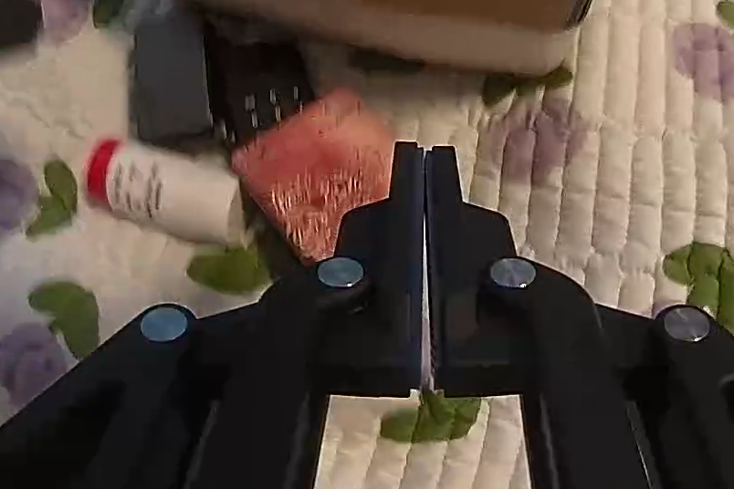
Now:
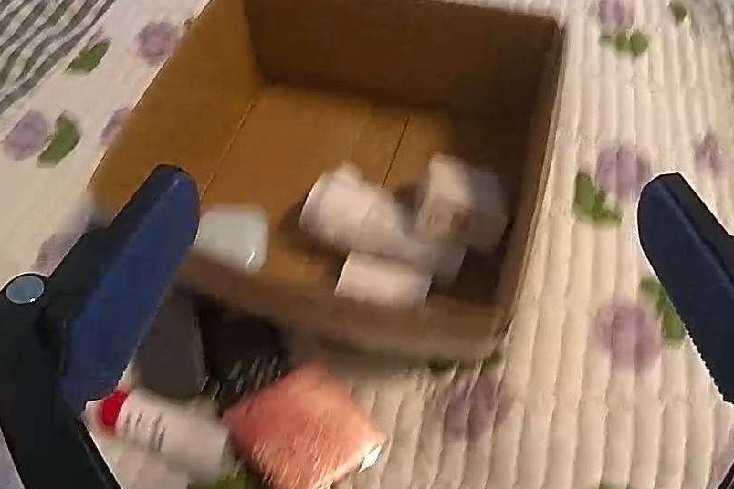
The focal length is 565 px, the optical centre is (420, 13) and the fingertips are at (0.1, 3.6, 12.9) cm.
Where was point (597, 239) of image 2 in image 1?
out of view
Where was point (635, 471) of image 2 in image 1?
[732, 221]
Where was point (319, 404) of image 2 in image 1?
[352, 137]
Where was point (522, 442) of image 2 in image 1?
[600, 181]
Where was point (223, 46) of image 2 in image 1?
out of view
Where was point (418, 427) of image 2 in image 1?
[472, 166]
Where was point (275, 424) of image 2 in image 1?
[298, 161]
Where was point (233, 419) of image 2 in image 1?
[245, 161]
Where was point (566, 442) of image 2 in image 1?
[652, 179]
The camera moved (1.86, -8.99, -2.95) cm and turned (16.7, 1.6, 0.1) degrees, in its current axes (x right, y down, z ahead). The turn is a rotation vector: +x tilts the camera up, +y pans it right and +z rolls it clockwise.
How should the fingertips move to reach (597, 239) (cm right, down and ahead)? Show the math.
In image 1: out of view, so can't triangulate
Depth ≈ 32.8 cm
Right of the camera ≈ 11.3 cm
Down from the camera ≈ 14.4 cm
From the fingertips = (right, down, depth) - fingertips = (11.3, 14.4, 32.8) - (0.1, 3.6, 12.9) = (11.2, 10.8, 19.9) cm
If I closed now, would that point be between the fingertips? no
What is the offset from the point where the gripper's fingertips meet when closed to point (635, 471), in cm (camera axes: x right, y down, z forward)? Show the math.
In image 1: (732, 221)
Lens distortion: too large to triangulate
Depth ≈ 20.1 cm
Right of the camera ≈ 11.0 cm
Down from the camera ≈ 23.4 cm
From the fingertips = (right, down, depth) - fingertips = (11.0, 23.4, 20.1) - (0.1, 3.6, 12.9) = (10.9, 19.8, 7.2) cm
If I closed now, would that point be between the fingertips? no
